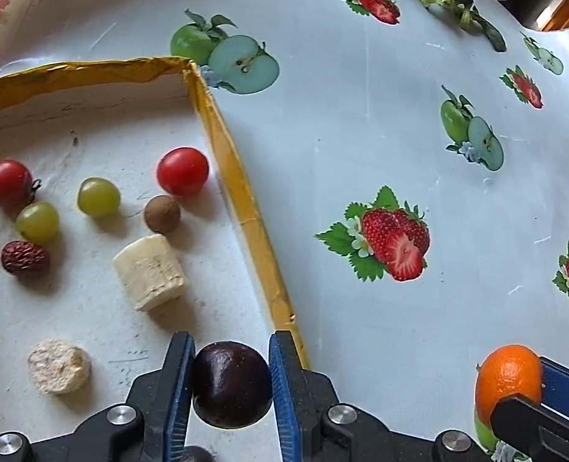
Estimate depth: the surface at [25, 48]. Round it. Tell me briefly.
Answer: Depth: 24 cm.
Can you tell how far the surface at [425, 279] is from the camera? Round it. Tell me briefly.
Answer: The surface at [425, 279] sits about 26 cm away.
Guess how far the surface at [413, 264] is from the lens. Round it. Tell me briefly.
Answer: It's about 27 cm away.
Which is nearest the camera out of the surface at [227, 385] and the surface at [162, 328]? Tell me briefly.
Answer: I'd say the surface at [227, 385].
